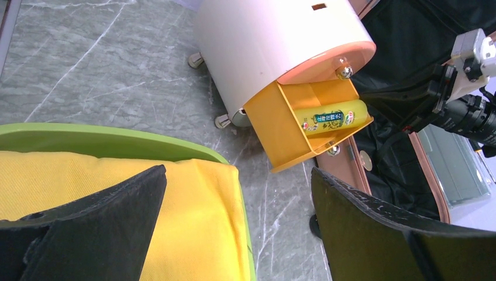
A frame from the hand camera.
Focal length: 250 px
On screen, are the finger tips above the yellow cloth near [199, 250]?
Yep.
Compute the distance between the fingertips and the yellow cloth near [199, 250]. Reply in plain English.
I estimate 0.157 m.
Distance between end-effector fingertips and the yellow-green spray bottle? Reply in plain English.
Approximately 0.307 m.
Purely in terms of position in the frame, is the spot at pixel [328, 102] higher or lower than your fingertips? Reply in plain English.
In the frame, the spot at pixel [328, 102] appears higher than the fingertips.
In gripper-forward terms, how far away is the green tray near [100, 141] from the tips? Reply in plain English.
Close to 0.078 m.
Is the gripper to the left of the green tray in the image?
nope
